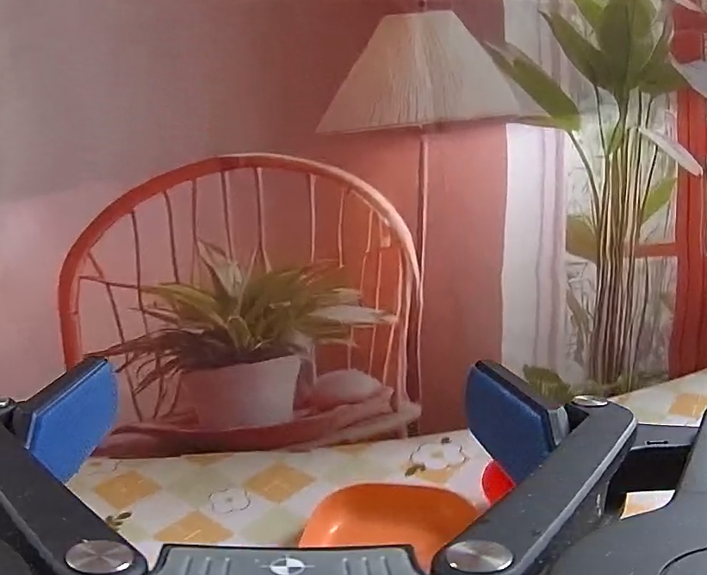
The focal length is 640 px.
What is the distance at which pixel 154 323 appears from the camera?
0.682 meters

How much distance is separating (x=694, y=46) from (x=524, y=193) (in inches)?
13.56

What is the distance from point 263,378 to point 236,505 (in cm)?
18.5

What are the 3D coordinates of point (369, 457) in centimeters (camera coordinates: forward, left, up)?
(68.4, -2.0, -18.5)

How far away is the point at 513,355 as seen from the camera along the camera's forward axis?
0.839 meters

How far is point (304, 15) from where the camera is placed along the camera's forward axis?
1.951 feet

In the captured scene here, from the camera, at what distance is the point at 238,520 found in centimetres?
58.9

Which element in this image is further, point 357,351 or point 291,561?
point 357,351

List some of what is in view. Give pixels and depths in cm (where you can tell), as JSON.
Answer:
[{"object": "table", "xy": [207, 484], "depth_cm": 64.3}, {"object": "orange square dish", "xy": [381, 515], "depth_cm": 57.2}, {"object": "red bowl", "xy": [496, 479]}]

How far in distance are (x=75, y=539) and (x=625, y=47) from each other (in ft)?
2.744

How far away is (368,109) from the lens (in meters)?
0.653

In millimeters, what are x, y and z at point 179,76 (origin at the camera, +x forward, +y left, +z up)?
(578, 166, 201)

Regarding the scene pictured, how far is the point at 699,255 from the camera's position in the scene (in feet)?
2.809

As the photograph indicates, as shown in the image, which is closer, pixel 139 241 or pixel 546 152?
pixel 139 241

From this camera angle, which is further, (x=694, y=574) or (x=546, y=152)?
(x=546, y=152)

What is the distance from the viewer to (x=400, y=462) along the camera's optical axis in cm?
67.0

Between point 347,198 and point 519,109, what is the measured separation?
23.1 cm

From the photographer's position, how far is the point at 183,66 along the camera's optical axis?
57.7 centimetres
